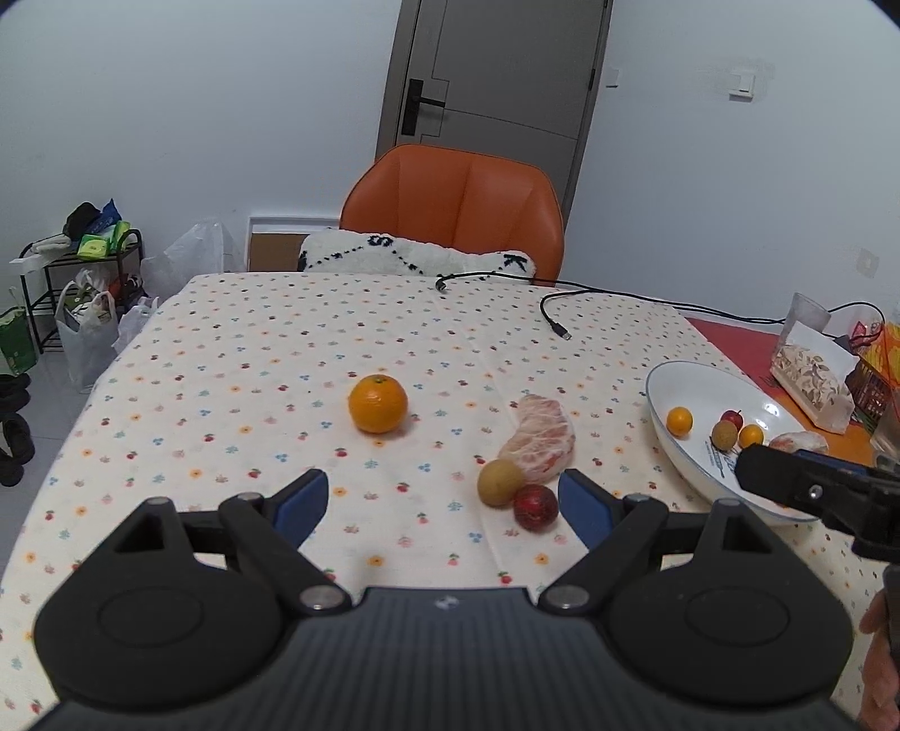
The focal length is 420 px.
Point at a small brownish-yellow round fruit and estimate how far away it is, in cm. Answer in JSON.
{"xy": [501, 478], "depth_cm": 23.2}
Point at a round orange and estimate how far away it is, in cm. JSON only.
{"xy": [376, 402], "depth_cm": 26.1}
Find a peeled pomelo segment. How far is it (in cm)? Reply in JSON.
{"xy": [541, 445], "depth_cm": 26.3}
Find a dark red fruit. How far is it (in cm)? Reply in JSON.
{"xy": [535, 509], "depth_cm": 21.6}
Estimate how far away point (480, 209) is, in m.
0.873
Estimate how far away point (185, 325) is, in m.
0.345
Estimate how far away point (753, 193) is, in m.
0.829
